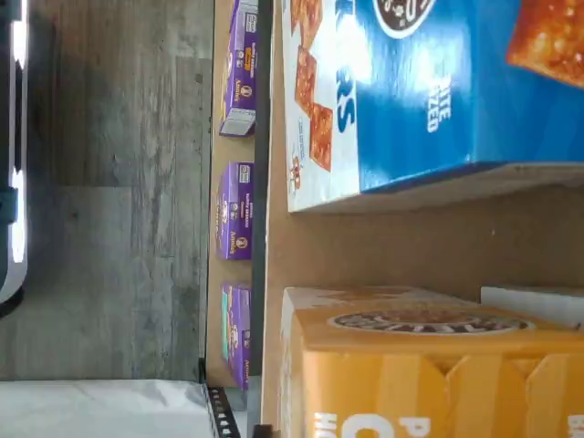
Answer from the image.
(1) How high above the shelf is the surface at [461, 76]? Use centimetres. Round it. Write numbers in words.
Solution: Twenty-one centimetres
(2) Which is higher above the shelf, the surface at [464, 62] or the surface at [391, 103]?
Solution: The surface at [464, 62]
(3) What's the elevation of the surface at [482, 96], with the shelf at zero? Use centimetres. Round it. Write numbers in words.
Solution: Twenty-one centimetres
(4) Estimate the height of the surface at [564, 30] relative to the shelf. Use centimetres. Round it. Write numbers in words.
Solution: Twenty-two centimetres
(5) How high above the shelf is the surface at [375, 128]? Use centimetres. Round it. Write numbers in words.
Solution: Fifteen centimetres
